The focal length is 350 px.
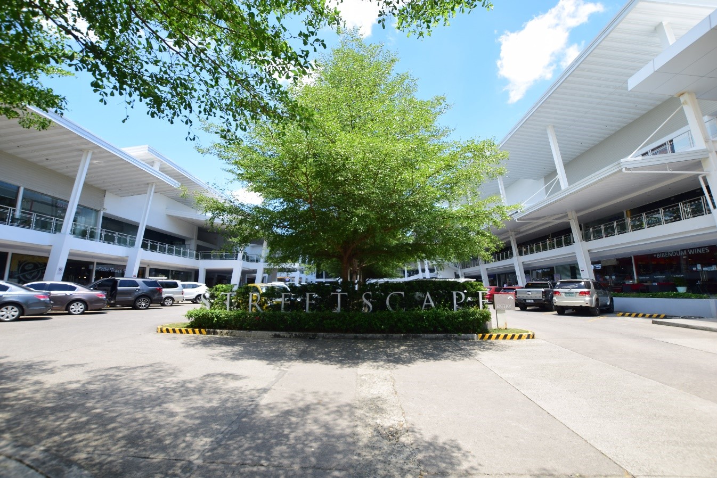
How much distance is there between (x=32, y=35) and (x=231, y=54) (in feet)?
9.21

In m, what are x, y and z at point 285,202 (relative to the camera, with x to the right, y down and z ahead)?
(-1.98, -1.01, 9.63)

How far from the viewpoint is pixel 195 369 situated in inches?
247

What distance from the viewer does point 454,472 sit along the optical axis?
3029mm

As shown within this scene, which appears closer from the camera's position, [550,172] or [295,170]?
[295,170]

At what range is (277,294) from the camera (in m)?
11.4

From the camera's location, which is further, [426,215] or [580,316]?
[580,316]

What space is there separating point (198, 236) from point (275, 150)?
3632 centimetres

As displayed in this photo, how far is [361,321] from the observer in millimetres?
9953

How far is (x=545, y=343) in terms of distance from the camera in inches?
365

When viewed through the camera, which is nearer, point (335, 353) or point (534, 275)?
point (335, 353)

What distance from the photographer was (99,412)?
4121 mm

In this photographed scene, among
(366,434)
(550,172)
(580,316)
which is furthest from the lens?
(550,172)

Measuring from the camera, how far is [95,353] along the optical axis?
714 cm

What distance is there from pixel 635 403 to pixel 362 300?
7.22m

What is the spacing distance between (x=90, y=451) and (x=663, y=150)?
1049 inches

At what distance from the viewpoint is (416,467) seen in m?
3.11

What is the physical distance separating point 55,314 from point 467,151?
18.1m

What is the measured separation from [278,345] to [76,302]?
12.2 metres

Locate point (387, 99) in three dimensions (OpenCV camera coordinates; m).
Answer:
(0.93, -4.46, 11.33)

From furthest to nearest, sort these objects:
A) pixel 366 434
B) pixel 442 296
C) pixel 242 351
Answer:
pixel 442 296
pixel 242 351
pixel 366 434

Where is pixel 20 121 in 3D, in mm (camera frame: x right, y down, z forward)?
(-7340, -2551, 7688)

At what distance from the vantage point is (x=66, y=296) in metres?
15.2
